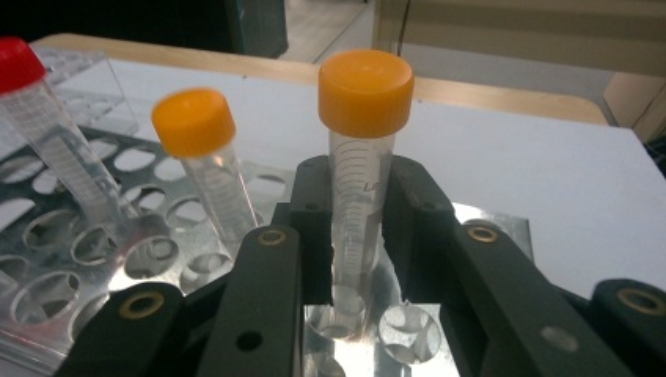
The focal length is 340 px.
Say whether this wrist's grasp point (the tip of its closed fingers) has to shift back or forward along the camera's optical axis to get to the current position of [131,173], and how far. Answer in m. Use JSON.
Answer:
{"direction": "forward", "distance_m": 0.046}

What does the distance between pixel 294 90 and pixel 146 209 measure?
0.862 ft

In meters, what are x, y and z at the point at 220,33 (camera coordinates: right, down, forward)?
(-0.466, -0.643, 1.414)

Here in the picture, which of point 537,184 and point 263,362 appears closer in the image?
point 263,362

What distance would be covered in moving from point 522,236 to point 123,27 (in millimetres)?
1455

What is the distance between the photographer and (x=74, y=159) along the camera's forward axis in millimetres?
132

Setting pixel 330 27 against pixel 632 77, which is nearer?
pixel 632 77

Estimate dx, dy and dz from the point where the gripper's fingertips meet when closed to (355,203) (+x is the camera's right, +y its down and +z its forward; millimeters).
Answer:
(-3, -3, -31)

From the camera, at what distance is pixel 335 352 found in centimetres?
8.7

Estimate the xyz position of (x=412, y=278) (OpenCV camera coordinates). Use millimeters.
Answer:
(18, 21, 79)

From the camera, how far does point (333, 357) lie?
8.7cm

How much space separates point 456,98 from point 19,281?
0.41 m

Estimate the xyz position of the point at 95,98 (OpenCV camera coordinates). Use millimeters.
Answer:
(-191, -73, 273)

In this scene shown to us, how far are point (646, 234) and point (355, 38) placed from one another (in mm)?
2477

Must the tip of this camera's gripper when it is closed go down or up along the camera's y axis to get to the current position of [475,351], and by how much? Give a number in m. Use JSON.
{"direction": "down", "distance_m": 0.025}

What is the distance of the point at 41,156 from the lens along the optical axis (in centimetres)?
12.9

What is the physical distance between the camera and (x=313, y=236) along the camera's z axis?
76 mm

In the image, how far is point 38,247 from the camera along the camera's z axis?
127mm

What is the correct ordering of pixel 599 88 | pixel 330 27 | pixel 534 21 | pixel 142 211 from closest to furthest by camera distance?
pixel 142 211 → pixel 534 21 → pixel 599 88 → pixel 330 27

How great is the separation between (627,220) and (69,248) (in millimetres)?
322

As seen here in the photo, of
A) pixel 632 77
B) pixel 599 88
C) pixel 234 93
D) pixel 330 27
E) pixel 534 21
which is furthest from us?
pixel 330 27

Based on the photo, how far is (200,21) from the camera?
1.34m

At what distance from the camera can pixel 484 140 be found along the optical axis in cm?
30.5

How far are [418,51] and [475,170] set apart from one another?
55.27 inches

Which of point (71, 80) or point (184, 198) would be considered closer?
point (184, 198)

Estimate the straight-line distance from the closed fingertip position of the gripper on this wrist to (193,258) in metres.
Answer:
0.06

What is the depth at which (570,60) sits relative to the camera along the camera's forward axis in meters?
1.30
